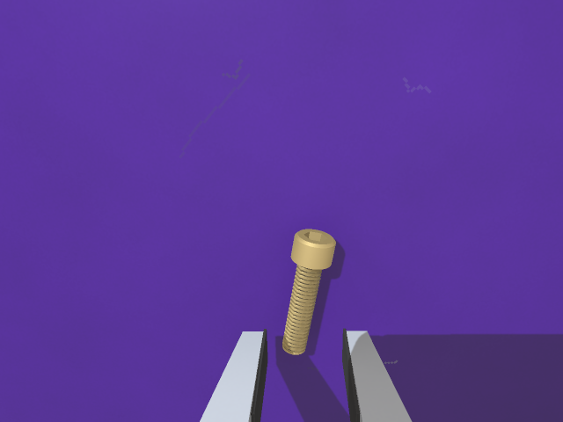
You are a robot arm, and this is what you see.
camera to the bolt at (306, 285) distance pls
approximately 12.3 centimeters
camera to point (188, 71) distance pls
approximately 11.4 centimeters
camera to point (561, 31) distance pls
approximately 10.4 centimeters
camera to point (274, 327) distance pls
approximately 14.0 centimeters
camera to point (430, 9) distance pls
approximately 10.5 centimeters
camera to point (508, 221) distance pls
approximately 12.2 centimeters
